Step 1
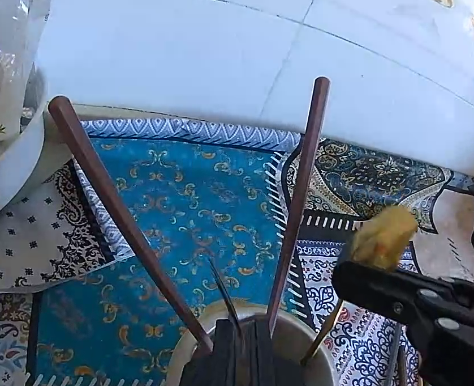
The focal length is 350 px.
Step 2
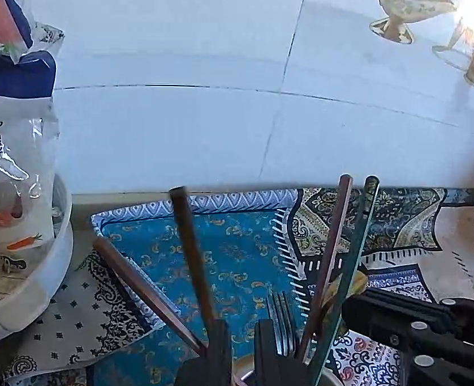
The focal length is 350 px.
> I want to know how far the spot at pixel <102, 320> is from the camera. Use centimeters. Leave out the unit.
29.2
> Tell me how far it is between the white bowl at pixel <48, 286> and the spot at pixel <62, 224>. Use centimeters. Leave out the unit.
5.0
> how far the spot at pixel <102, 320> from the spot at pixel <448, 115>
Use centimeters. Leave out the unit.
45.0
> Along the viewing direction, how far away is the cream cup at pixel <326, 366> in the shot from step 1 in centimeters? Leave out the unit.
16.5
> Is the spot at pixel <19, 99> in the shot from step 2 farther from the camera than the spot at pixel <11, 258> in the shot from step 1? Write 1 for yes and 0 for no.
0
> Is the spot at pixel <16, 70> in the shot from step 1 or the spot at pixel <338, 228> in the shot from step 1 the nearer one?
spot at pixel <16, 70> in the shot from step 1
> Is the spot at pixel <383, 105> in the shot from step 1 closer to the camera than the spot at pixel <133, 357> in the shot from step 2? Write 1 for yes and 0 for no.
0
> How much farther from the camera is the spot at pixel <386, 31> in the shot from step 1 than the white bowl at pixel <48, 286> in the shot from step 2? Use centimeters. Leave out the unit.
4.9
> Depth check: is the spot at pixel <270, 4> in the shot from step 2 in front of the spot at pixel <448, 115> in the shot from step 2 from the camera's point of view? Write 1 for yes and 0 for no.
1
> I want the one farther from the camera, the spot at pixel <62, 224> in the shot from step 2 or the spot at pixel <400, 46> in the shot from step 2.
spot at pixel <400, 46> in the shot from step 2
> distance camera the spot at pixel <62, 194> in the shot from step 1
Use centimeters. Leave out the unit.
28.2
